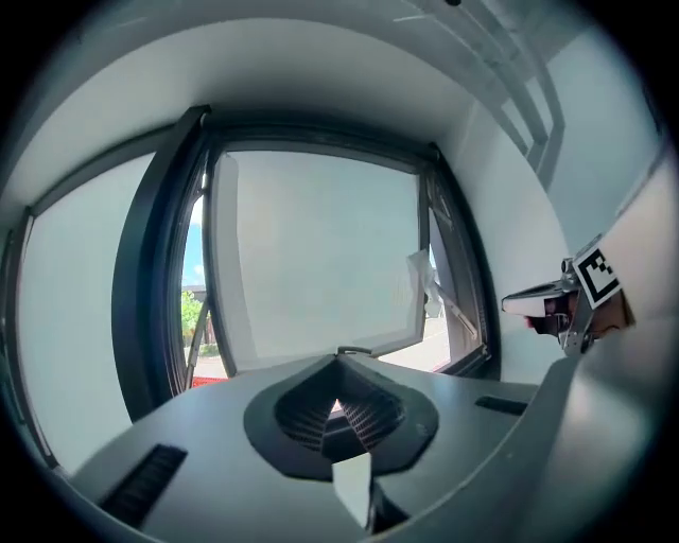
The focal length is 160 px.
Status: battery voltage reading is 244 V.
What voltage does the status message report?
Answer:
244 V
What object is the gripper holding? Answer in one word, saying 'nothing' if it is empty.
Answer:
Nothing
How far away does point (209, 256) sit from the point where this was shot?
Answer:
0.387 m
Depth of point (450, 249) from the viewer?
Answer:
0.541 m
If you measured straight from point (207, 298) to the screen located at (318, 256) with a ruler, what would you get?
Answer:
0.366 m
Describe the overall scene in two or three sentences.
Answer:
A fisheye view shows a pale interior with a dark-framed window that is tilted open, its panel looking frosted or covered. Bright daylight, sky and some greenery show through the gaps at its sides. A gripper with dark ribbed fingers is in the foreground, and a hand holding a device with a black-and-white square marker is at the right.
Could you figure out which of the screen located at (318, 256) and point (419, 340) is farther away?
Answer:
Point (419, 340)
